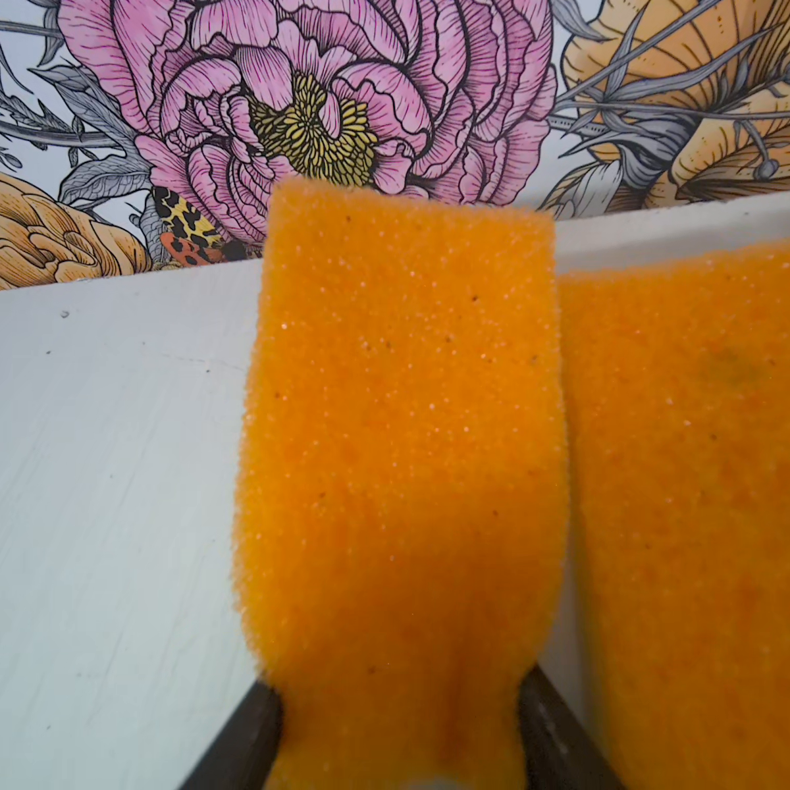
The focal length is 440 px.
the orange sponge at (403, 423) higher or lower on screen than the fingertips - higher
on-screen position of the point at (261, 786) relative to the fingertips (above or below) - below
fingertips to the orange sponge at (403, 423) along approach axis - 0.6 inches
